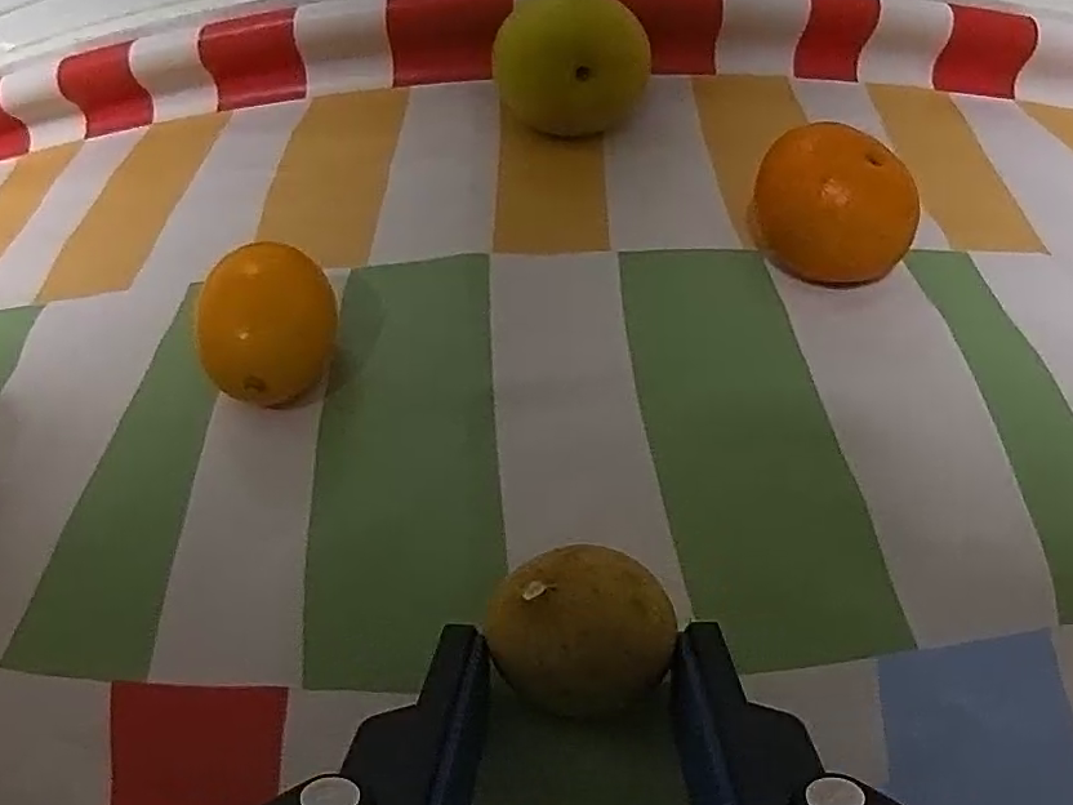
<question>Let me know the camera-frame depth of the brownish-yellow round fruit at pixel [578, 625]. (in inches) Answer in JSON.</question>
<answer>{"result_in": 4.3}</answer>
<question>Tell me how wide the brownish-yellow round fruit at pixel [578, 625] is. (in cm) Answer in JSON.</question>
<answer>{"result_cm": 2.6}</answer>
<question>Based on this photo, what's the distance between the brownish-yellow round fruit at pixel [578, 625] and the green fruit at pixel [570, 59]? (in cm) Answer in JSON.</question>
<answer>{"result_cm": 17.2}</answer>
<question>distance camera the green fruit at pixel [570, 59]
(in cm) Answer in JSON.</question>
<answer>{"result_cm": 21.5}</answer>
